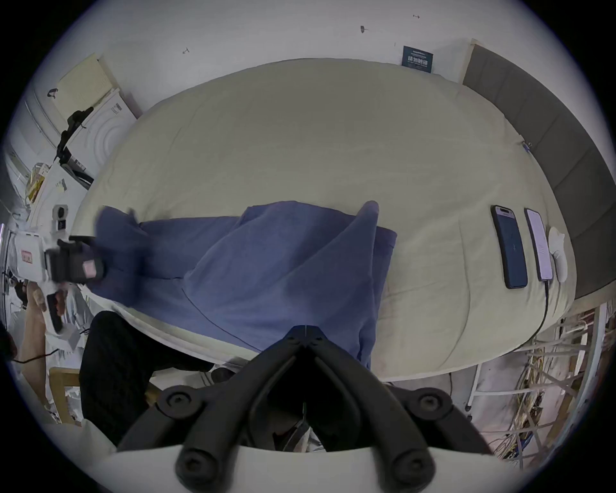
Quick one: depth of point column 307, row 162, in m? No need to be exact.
Estimated at 0.27 m.
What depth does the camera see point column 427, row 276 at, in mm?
Roughly 193 mm from the viewpoint.
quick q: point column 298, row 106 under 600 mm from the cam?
Yes
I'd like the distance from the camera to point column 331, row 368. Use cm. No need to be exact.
Somewhere near 6 cm.
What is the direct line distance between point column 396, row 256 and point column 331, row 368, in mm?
Around 177 mm.
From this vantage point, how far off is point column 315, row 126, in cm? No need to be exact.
It's roughly 30 cm from the lens.
